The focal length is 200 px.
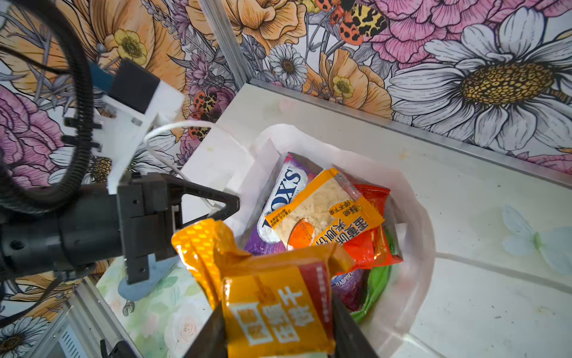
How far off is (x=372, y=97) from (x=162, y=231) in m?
0.524

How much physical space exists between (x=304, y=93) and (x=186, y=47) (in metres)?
0.339

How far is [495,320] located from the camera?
12.61 inches

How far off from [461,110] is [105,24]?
0.715 metres

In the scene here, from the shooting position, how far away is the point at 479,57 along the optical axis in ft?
1.049

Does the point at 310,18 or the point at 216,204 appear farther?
the point at 310,18

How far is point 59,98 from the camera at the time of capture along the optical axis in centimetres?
37.9

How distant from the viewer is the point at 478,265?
0.352m

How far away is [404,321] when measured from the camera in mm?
146

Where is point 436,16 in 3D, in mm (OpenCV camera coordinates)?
(240, -250, 310)

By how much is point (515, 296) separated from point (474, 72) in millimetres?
351

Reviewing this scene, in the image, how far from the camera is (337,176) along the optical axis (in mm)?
219

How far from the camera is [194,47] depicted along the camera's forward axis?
0.543m

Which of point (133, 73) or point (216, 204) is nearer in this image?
point (133, 73)

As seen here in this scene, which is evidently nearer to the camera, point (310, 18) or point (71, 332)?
point (310, 18)

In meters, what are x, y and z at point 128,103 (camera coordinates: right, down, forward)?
(-0.111, -0.059, 0.147)

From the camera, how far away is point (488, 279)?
341 mm

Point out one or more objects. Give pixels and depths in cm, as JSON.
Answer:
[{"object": "purple pouch", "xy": [280, 191], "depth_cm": 24.0}, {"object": "green chip bag", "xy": [379, 285], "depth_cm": 20.9}, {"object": "orange packet", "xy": [269, 297], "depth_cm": 7.0}, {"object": "small purple packet", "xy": [348, 286], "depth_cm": 21.5}, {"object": "red packet", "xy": [362, 251], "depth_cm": 19.4}, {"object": "small orange-yellow packet", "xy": [328, 213], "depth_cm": 20.6}]
